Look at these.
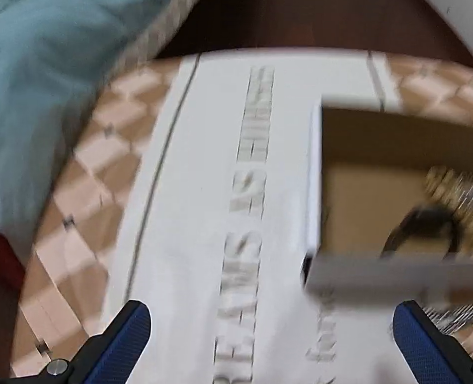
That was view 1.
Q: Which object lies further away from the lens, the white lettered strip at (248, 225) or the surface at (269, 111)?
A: The surface at (269, 111).
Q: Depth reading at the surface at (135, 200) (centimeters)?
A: Depth: 27.2 cm.
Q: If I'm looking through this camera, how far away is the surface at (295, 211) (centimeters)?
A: It's 24.4 cm away.
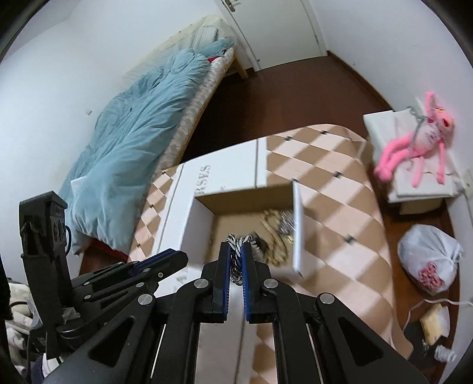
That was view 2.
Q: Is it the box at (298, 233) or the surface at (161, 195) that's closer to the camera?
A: The closer one is the box at (298, 233).
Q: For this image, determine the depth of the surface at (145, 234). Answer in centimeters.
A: The depth is 43.9 cm.
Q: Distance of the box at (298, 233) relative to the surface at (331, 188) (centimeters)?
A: Close to 13.5 cm.
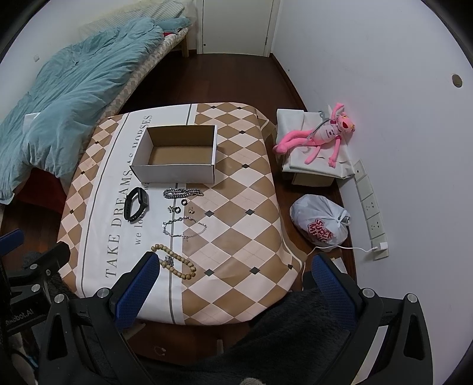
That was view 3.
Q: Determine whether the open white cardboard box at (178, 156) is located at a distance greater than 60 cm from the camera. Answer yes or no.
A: No.
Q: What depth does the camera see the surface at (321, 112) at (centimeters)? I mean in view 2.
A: Around 101.4 cm.
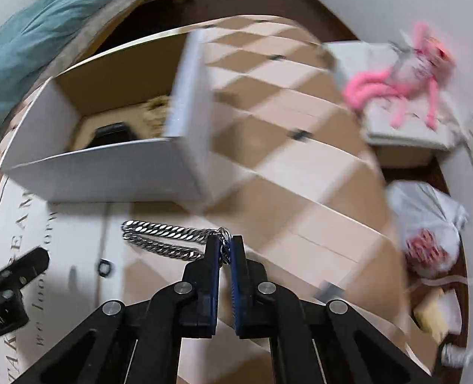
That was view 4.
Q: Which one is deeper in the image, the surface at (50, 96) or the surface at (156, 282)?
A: The surface at (50, 96) is farther.
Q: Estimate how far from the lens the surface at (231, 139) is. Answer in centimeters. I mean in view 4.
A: I'd say 18.5 cm.
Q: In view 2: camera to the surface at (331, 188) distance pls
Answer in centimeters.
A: Around 28.1 cm.
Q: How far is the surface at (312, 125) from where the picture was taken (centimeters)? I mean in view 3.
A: About 88.5 cm from the camera.
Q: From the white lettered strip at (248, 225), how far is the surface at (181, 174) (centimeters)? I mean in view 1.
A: It comes to 8.4 cm.
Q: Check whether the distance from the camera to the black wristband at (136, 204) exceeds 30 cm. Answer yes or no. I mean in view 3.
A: Yes.
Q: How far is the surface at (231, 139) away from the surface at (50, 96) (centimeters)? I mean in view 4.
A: The distance is about 20.5 cm.
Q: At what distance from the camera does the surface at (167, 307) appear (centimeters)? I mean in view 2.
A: It's about 6.5 cm away.
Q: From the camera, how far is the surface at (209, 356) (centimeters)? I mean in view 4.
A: Approximately 11.6 cm.
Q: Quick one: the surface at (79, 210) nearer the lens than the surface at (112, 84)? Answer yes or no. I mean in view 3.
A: Yes.
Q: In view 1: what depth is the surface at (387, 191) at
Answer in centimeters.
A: Approximately 24.0 cm.
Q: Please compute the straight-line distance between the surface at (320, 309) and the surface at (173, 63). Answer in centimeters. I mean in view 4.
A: Close to 21.0 cm.
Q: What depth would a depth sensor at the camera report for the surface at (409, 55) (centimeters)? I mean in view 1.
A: 110.4 cm, roughly.
